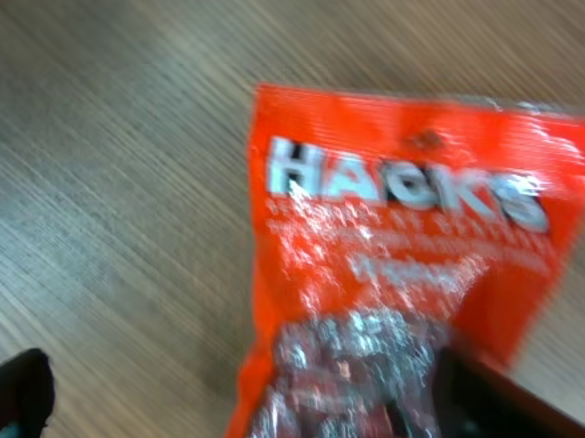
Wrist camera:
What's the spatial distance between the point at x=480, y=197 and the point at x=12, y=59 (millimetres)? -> 182 millimetres
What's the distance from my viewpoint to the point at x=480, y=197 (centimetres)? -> 14.2 centimetres
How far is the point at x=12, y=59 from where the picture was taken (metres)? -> 0.162 metres
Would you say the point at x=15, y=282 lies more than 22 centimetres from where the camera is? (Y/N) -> N
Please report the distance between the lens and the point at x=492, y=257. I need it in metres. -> 0.142 metres
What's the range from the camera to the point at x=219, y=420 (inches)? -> 7.3 inches
